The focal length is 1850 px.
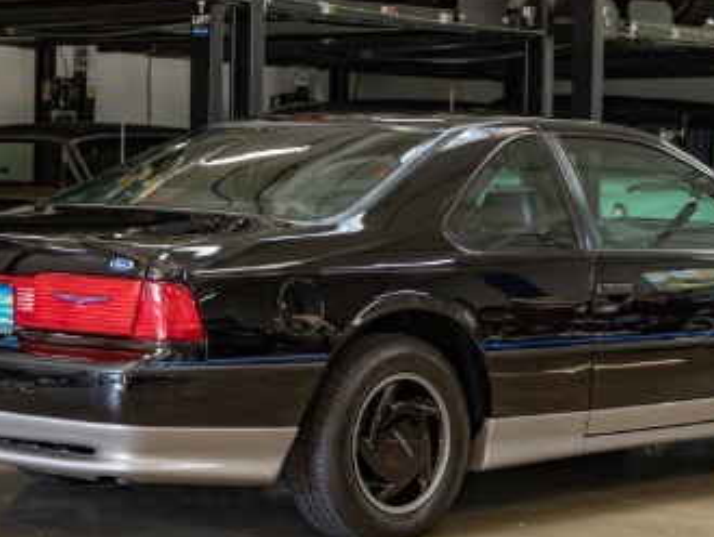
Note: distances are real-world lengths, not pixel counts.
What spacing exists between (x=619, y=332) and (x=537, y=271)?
38 cm

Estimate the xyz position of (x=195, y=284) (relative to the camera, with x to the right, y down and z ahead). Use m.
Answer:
(-0.43, 0.04, 4.96)

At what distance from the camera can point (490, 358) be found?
18.2ft

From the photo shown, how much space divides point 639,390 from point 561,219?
61 cm

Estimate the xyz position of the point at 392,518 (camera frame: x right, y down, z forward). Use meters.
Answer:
(0.10, 0.73, 5.39)

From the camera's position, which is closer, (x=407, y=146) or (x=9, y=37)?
(x=407, y=146)

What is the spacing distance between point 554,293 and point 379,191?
2.14 feet

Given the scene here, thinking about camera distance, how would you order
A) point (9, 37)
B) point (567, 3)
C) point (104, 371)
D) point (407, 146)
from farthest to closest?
1. point (9, 37)
2. point (567, 3)
3. point (407, 146)
4. point (104, 371)

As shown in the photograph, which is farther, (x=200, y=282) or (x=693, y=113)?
(x=693, y=113)

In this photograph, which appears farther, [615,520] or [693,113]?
[693,113]

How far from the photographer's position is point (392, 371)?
5314 mm

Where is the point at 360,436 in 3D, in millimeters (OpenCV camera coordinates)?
(9, 479, 5300)

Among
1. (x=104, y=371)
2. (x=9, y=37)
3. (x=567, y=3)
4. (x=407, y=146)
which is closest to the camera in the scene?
(x=104, y=371)

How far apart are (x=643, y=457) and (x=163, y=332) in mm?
2880

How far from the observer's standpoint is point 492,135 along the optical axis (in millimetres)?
5912

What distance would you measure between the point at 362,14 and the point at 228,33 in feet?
2.32

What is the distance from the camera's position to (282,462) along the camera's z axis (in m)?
5.15

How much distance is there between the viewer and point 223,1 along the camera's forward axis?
28.4 feet

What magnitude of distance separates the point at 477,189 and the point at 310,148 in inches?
22.4

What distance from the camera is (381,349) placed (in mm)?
5313

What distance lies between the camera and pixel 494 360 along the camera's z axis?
557 cm

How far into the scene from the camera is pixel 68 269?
16.7 feet

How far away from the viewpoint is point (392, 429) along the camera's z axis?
5.37m
